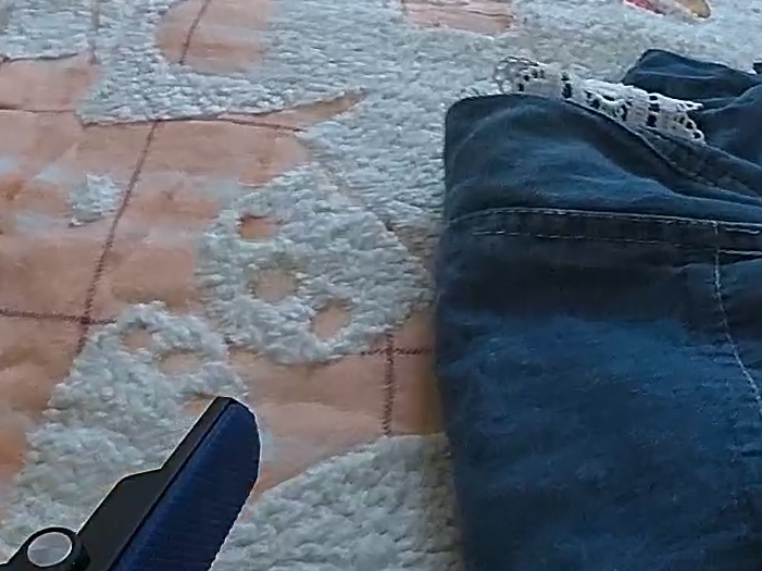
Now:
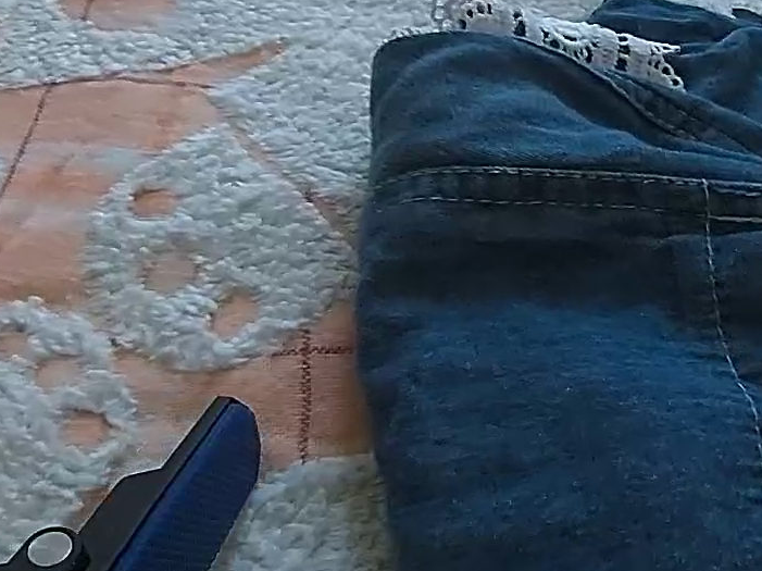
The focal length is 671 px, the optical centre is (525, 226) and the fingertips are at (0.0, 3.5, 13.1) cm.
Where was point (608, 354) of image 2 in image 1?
[632, 354]
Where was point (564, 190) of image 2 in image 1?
[602, 228]
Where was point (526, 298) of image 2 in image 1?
[570, 311]
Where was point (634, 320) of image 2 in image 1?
[655, 328]
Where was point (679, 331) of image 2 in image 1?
[693, 337]
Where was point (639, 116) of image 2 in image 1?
[665, 166]
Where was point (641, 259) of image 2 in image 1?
[662, 282]
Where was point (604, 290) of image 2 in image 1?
[632, 306]
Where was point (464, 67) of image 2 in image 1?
[523, 126]
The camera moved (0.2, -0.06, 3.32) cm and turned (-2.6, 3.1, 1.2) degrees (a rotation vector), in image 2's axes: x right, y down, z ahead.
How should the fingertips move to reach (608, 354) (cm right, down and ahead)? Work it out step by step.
In image 1: (632, 354)
Lens distortion: small
With the camera's turn undone = (632, 354) rotated by (2.6, -3.1, -1.2) degrees = (597, 320)
Shift in y = 320 - 354 = -34 px
Pixels from centre = 320 - 226 = 94 px
Depth = (focal length * move down - pixels from centre * move ahead) / shift = (671 * (-0.06) - 94 * 3.32) / (-34) = (-40.26 - 312.08) / (-34) = -352.34 / (-34) = 10.4 cm
Right of the camera = (x - centre x) * depth / focal length = (608 - 525) * 10.4 / 671 = 1.3 cm
Down from the camera = (y - centre y) * depth / focal length = (354 - 226) * 10.4 / 671 = 2.0 cm
Offset = (right, down, depth) - fingertips = (1.3, 2.0, 10.4) - (0.0, 3.5, 13.1) = (1.3, -1.5, -2.7) cm
Between the fingers? no
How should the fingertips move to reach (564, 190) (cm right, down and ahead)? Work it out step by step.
In image 1: (602, 228)
Lens distortion: small
With the camera's turn undone = (602, 228) rotated by (2.6, -3.1, -1.2) degrees = (565, 196)
Shift in y = 196 - 190 = 6 px, too small to triangulate
Depth ~ 12.2 cm
Right of the camera = (x - centre x) * depth / focal length = (564 - 525) * 12.2 / 671 = 0.7 cm
Down from the camera = (y - centre y) * depth / focal length = (190 - 226) * 12.2 / 671 = -0.7 cm
Offset = (right, down, depth) - fingertips = (0.7, -0.7, 12.2) - (0.0, 3.5, 13.1) = (0.7, -4.2, -0.9) cm
Between the fingers? no
